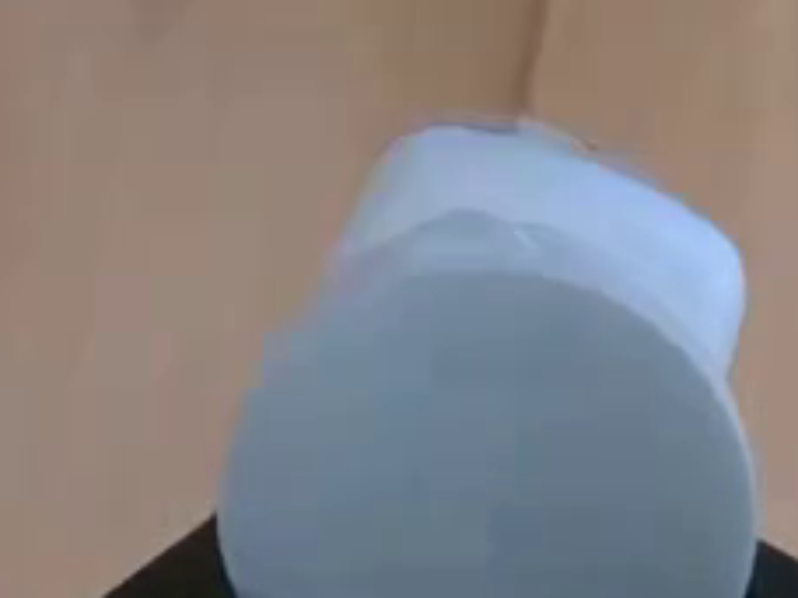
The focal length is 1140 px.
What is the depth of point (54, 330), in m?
0.199
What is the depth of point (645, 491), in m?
0.078
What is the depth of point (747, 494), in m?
0.078
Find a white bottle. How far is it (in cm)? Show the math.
Location: (488, 498)
Edge pixels: (280, 334), (744, 587)
Span in pixels = sqrt((744 - 280)^2 + (587 - 334)^2) = 528 px
Actual span: about 3.7 cm
Distance from the camera = focal length * actual span / span in pixels = 1140 * 3.7 / 528 = 8.0 cm
